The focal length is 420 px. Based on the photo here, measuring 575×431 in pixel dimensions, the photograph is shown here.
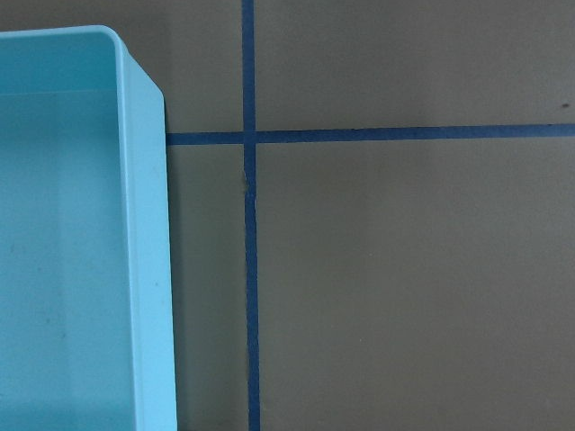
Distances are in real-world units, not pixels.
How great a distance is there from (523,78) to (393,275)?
196 millimetres

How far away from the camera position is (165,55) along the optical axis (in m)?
0.353

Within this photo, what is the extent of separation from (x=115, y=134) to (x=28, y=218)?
4.14 inches

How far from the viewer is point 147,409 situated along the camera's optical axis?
0.269 meters

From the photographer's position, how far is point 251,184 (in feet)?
1.165

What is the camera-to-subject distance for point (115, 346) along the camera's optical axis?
359 millimetres

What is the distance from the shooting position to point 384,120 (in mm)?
349

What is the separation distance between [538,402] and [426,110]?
267 millimetres

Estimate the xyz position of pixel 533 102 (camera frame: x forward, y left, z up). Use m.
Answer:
(0.344, -0.204, 0.094)

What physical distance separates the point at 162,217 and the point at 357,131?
175mm

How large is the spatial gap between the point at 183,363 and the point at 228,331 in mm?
48

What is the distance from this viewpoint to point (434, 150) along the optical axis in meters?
0.348

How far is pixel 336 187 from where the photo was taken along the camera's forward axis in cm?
35.3

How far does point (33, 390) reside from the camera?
0.363 meters

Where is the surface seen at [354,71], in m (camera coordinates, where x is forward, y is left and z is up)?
(0.348, -0.056, 0.121)

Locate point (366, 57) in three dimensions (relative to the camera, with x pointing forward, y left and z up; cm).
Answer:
(34.7, -6.6, 13.2)

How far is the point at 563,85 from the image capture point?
13.47 inches

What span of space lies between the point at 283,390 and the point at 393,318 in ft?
0.376
